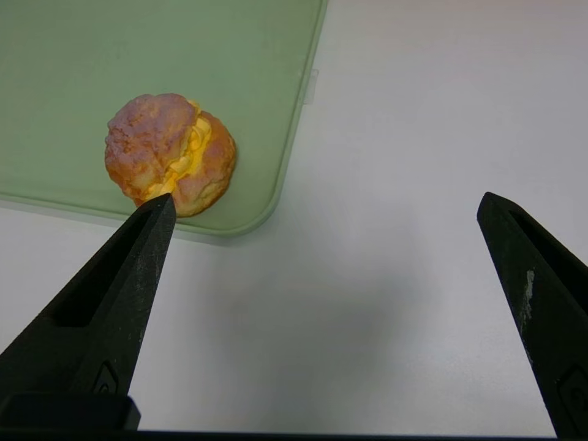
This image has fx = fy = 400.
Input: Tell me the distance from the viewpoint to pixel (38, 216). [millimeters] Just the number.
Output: 282
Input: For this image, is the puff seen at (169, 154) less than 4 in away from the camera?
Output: no
